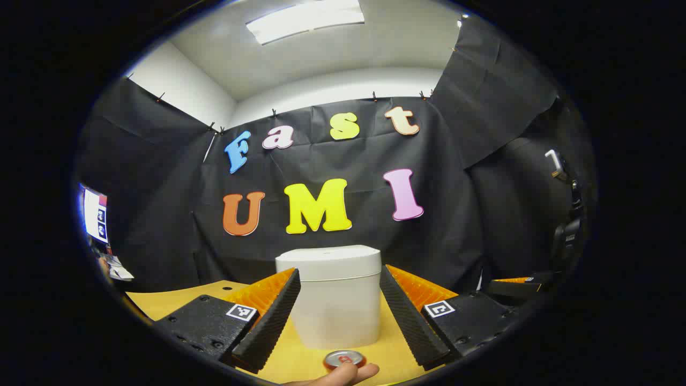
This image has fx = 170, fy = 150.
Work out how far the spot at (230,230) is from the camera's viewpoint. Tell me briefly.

Somewhere near 78.2 cm.

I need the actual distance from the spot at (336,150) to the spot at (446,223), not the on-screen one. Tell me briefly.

Looks like 71.0 cm.

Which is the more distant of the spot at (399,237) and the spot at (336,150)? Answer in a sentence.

The farther one is the spot at (336,150).

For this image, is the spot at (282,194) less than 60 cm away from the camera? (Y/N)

N.

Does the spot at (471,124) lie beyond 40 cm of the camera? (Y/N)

Y.

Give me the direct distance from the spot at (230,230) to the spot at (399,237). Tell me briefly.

About 86.4 cm.

